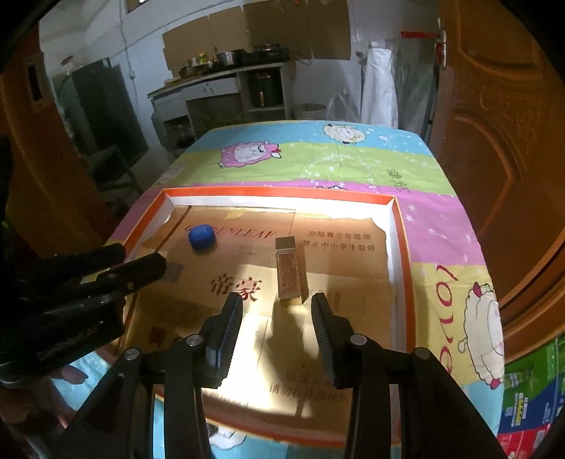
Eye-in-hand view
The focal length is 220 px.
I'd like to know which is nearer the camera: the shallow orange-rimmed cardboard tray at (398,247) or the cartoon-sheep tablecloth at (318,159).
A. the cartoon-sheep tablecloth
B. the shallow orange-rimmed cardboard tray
B

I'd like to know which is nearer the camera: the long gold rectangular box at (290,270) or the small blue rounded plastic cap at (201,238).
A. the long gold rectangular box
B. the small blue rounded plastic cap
A

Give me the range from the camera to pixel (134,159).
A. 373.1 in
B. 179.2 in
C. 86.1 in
C

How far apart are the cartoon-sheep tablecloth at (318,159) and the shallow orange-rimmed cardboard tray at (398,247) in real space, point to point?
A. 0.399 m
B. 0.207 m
B

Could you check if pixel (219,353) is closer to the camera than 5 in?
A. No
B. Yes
B

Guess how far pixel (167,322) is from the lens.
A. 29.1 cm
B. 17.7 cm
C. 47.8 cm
B

